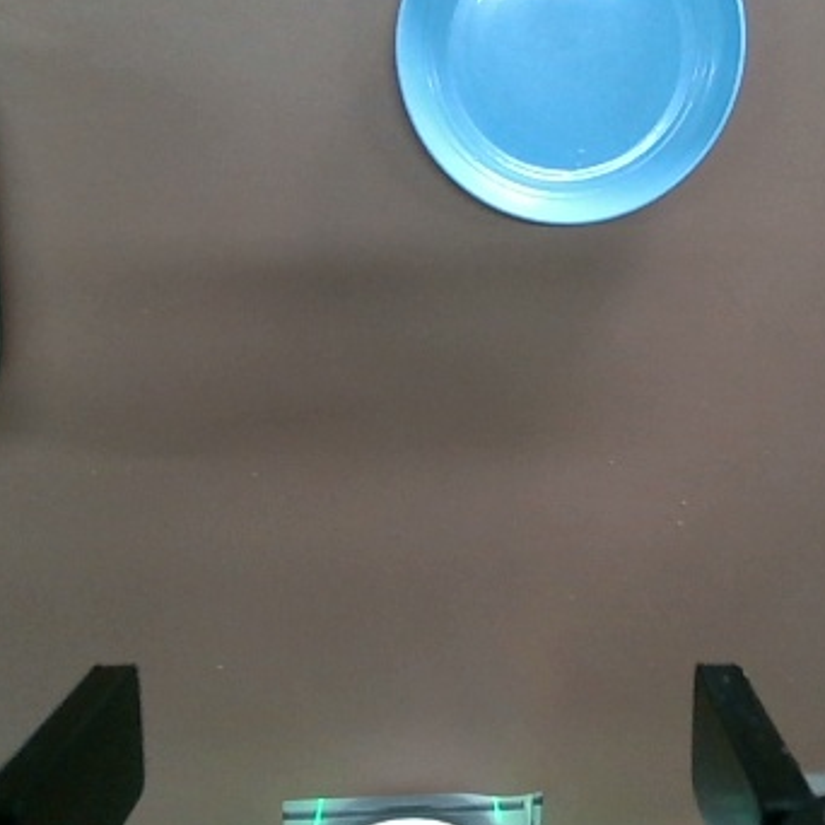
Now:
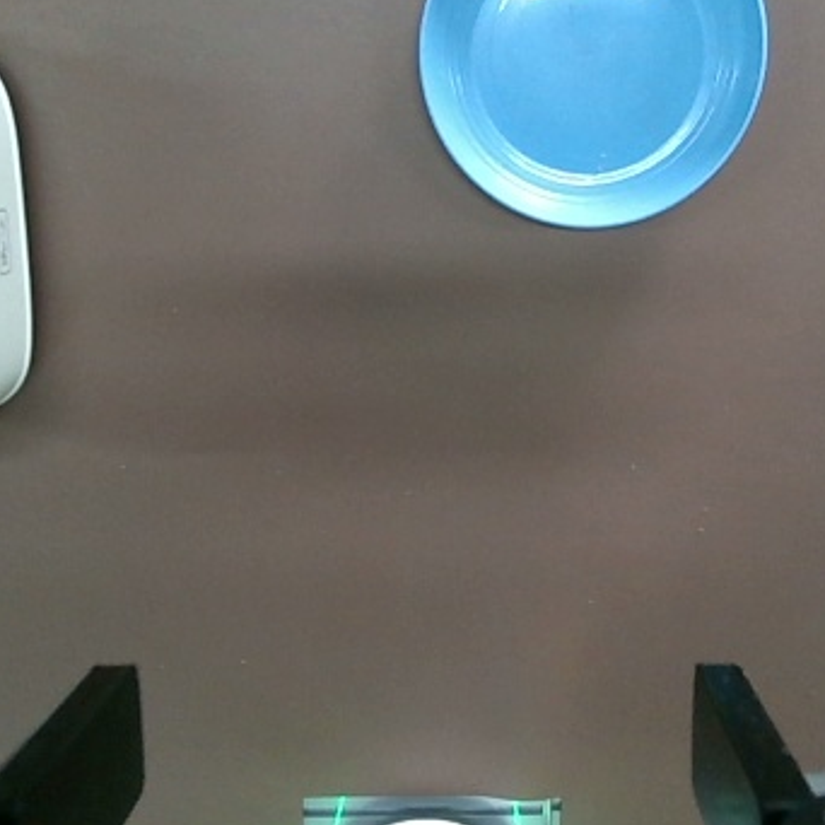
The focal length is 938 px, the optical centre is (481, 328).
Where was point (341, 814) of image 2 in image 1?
[320, 815]
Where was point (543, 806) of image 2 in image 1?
[525, 801]
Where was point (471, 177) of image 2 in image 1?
[449, 173]
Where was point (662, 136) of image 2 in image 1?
[640, 131]
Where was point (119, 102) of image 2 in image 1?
[85, 98]
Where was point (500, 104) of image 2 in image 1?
[478, 100]
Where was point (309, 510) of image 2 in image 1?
[287, 512]
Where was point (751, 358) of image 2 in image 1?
[729, 352]
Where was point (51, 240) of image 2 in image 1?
[16, 241]
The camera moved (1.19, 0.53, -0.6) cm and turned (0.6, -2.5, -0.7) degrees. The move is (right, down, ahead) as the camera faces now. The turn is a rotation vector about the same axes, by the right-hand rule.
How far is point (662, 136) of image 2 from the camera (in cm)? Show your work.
Same point in image 1: (640, 131)
Lens distortion: small
With the camera's turn undone = (640, 131) rotated by (-0.6, 2.5, 0.7) degrees = (684, 142)
Shift in x = 684 - 662 = 22 px
Pixels from centre = 684 - 481 = 203 px
Depth = (focal length * move right - pixels from centre * move ahead) / shift = (938 * 1.19 - 203 * (-0.6)) / 22 = (1116.22 - (-121.8)) / 22 = 1238.02 / 22 = 56.3 cm
